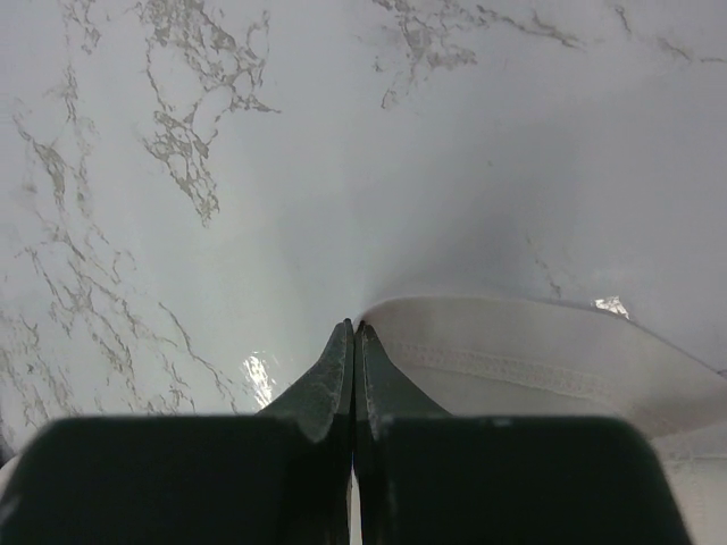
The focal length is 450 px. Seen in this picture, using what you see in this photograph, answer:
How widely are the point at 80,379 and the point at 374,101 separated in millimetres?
204

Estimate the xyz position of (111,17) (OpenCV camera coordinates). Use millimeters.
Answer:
(-107, -110, 188)

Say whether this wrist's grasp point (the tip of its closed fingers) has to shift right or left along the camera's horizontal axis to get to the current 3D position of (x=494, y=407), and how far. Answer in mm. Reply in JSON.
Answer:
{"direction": "right", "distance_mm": 46}

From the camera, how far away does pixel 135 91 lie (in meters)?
0.19

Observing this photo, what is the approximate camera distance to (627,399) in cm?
13.3

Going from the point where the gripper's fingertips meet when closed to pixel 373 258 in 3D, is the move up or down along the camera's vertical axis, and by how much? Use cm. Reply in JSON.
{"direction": "up", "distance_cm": 2.6}

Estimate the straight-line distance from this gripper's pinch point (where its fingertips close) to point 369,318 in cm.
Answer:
1.6

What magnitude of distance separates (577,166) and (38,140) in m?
0.24

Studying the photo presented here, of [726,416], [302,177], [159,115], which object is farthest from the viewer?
[159,115]

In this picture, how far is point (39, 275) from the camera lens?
0.23 metres

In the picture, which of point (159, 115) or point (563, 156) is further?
point (159, 115)

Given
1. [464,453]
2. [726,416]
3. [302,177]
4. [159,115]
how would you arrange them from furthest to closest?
[159,115] → [302,177] → [726,416] → [464,453]

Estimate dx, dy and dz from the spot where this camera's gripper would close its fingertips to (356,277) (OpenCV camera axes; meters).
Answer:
(0.000, -0.019, 0.014)

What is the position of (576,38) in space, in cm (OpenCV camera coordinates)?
(6.3, -6.8, 12.8)

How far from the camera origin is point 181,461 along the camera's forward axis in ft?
0.10

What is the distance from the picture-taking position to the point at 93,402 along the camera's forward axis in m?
0.23

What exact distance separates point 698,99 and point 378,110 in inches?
3.61

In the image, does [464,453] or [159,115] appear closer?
[464,453]

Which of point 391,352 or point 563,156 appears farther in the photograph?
point 391,352

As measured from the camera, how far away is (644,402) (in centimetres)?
13.1

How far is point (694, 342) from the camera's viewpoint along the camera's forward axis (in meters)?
0.13

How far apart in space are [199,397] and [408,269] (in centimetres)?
11.5

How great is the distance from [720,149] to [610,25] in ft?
0.15

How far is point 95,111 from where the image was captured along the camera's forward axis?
19.9 centimetres

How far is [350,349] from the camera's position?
0.12 metres

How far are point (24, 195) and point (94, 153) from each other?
0.06 m

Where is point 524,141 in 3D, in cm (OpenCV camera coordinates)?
(5.0, -4.1, 13.6)
